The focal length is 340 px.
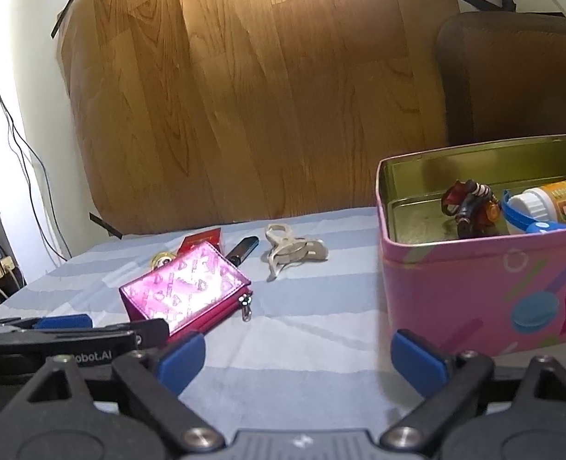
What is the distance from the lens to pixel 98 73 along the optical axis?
21.72 inches

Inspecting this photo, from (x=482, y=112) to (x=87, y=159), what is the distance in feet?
2.44

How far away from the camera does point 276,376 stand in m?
0.18

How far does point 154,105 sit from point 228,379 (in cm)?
50.4

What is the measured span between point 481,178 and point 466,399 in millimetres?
395

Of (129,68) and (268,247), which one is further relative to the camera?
(129,68)

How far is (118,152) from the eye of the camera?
1.971 feet

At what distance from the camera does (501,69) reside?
35.1cm

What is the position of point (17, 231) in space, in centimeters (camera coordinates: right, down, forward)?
(-68.7, -1.5, 67.7)

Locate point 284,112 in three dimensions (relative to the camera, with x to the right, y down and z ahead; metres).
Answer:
(0.001, -0.174, 0.480)

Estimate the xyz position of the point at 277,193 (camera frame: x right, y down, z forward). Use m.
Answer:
(-0.009, -0.058, 0.539)

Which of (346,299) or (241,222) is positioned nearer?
(346,299)

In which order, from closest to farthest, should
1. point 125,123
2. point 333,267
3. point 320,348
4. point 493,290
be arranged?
1. point 493,290
2. point 320,348
3. point 333,267
4. point 125,123

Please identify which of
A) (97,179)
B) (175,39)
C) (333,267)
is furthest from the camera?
(97,179)

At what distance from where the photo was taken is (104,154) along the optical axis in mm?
618

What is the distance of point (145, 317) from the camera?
221 mm

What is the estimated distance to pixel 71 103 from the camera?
0.61 metres

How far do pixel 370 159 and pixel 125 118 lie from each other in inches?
17.57

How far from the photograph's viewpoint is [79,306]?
36.8 cm

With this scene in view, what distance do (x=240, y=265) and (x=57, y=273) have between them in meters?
0.48

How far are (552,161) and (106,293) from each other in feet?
2.01

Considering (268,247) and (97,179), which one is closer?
(268,247)

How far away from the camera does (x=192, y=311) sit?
0.773 feet
